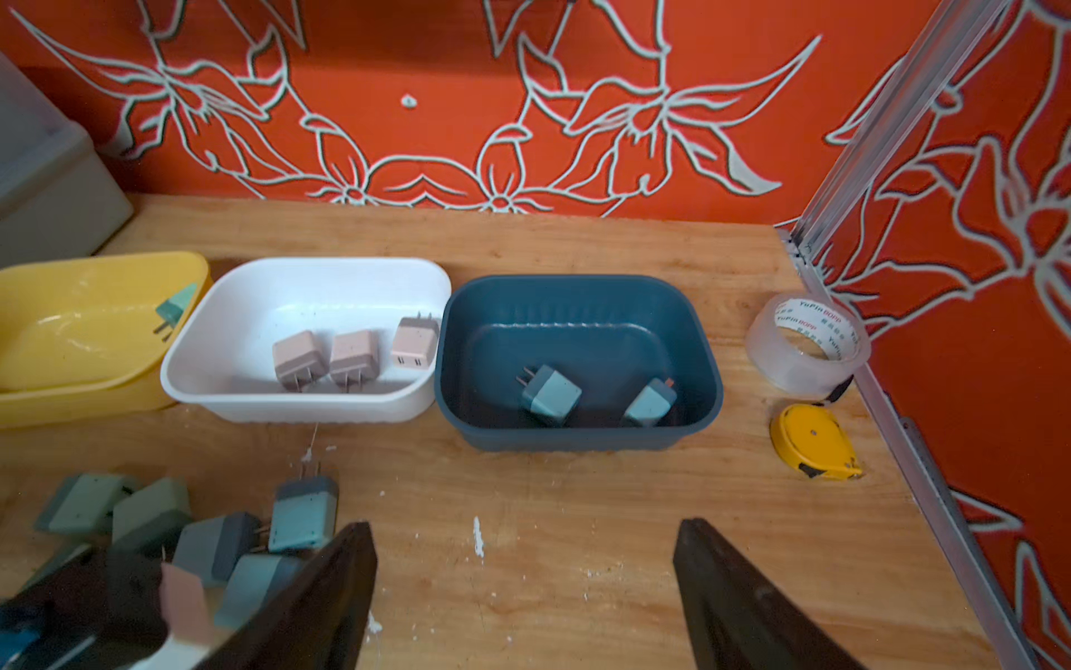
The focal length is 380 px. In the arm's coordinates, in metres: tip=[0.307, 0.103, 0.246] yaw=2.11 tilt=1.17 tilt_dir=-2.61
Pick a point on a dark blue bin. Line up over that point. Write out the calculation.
Dark blue bin: at (615, 331)
Going straight down, the gripper lands at: (523, 626)
Error right in the picture ≈ 0.104 m
Error up in the picture ≈ 0.255 m
Picture right, in the arm's axes = (cos(yaw), sin(yaw)) = (cos(2.11), sin(2.11)) = (-0.513, 0.858)
Picture up, in the arm's axes = (-sin(yaw), cos(yaw)) = (-0.858, -0.513)
Move = error right * picture right + error up * picture up = 0.104 * (-0.513, 0.858) + 0.255 * (-0.858, -0.513) = (-0.272, -0.042) m
Goal = tip + move = (0.307, 0.103) + (-0.272, -0.042) = (0.035, 0.061) m
Distance to move = sqrt((-0.272)^2 + (-0.042)^2) = 0.275 m
Lined up before the move (within 0.02 m)? 0.275 >= 0.02, so no
